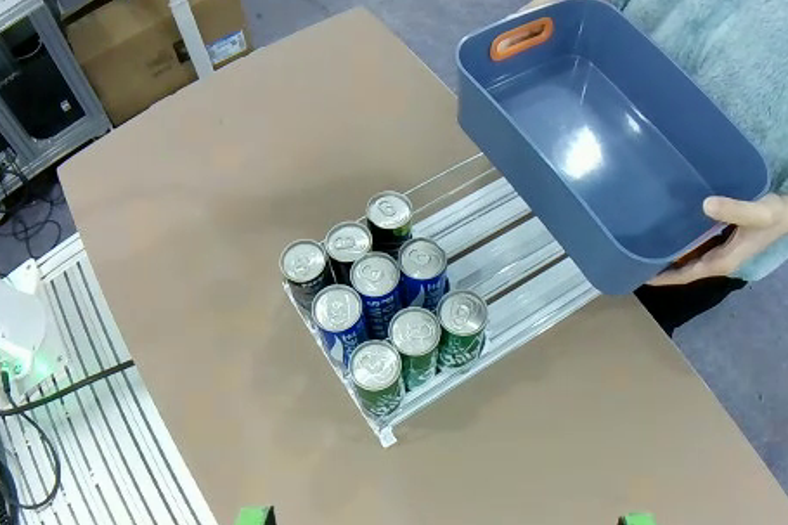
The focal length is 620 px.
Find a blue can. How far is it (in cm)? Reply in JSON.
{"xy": [336, 309], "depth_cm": 62.6}
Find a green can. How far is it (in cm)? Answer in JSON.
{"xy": [374, 362], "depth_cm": 60.7}
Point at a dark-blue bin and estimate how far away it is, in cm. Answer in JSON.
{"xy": [605, 137], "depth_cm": 60.7}
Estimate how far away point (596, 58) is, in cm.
61.4
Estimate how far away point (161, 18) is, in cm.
166.5
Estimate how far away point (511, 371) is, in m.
0.75
